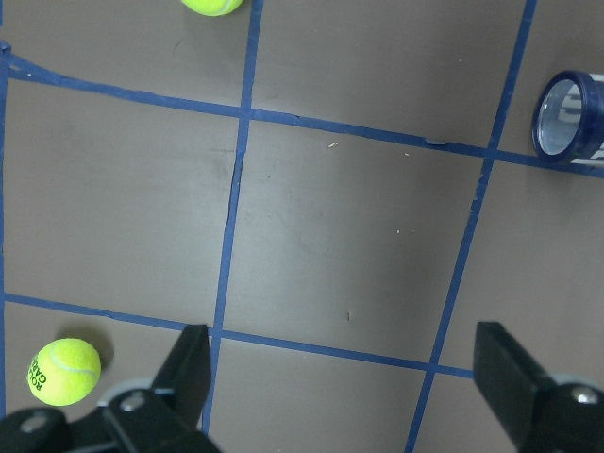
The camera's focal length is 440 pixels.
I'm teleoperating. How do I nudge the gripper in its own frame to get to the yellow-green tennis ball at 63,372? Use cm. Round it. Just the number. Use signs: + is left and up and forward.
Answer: 26, -16, 24
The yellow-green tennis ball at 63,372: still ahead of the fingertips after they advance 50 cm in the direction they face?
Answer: No
